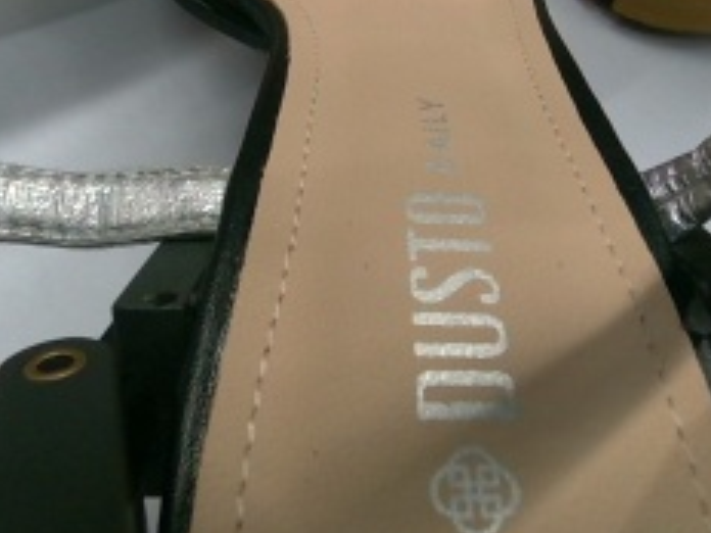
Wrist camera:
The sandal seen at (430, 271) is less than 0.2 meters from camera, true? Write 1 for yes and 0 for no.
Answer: 1
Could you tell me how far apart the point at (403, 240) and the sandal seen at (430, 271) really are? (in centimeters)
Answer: 0.5 centimeters
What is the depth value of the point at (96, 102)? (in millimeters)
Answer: 183 millimeters
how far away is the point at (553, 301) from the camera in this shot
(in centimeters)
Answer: 7.2 centimeters
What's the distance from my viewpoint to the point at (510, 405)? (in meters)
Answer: 0.064 meters
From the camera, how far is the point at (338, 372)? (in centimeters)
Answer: 6.6 centimeters
